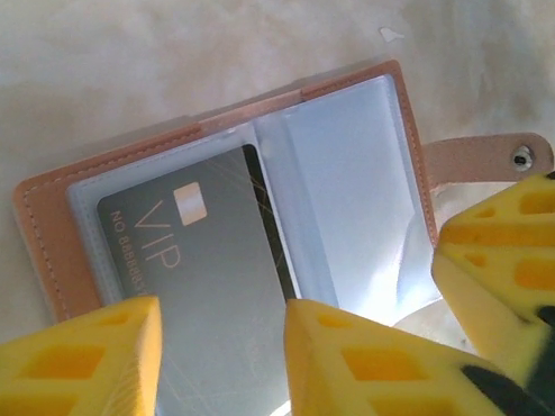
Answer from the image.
### As seen from the camera, a string stretched from the metal snap near [522, 159] to the gripper would run in which direction, left or right?
left

### Tapping the metal snap near [522, 159] on its left side as the camera sees it: will that move the metal snap near [522, 159] away from the thin dark grey glossy card near [194, 258]?
yes

